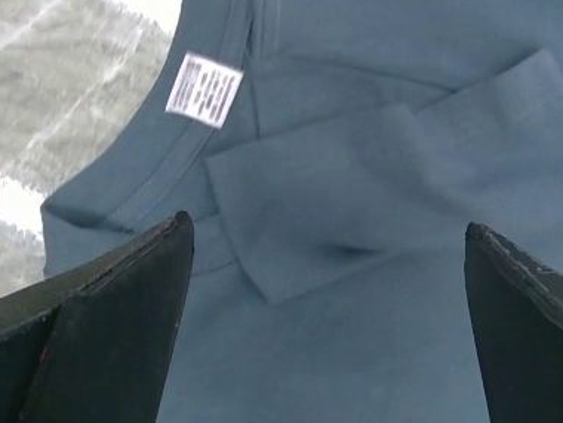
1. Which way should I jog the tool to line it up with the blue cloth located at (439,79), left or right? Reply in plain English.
To line up with the blue cloth located at (439,79), the gripper must shift right.
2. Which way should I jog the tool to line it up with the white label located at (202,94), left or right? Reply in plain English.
To line up with the white label located at (202,94), the gripper must shift left.
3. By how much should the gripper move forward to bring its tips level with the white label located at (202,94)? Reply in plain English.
Along the gripper's pointing direction, the white label located at (202,94) lies ahead of the fingertips by 105 mm.
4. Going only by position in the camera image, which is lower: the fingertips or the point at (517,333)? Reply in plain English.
In the camera image, the point at (517,333) appears lower than the fingertips.
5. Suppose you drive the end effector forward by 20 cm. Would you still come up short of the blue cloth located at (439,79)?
No.
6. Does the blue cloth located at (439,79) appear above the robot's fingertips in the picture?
Yes.
